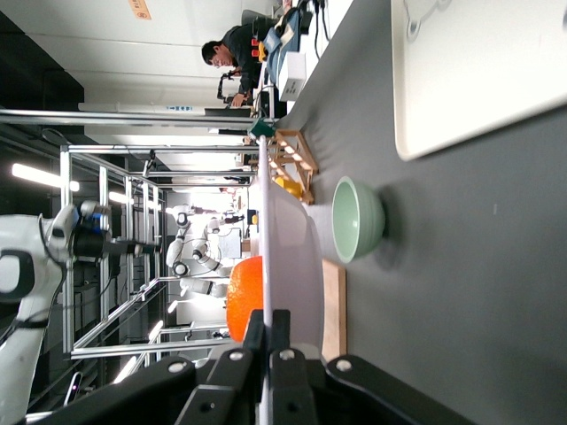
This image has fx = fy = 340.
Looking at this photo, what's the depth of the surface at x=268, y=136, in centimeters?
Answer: I'd estimate 115.0 centimeters.
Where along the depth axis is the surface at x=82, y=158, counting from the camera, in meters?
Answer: Estimated at 2.036 meters.
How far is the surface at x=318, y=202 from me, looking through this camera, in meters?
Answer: About 0.926 meters from the camera.
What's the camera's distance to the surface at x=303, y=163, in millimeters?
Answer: That's 981 millimeters.
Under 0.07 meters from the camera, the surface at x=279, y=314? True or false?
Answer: false
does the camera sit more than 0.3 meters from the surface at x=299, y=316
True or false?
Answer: false
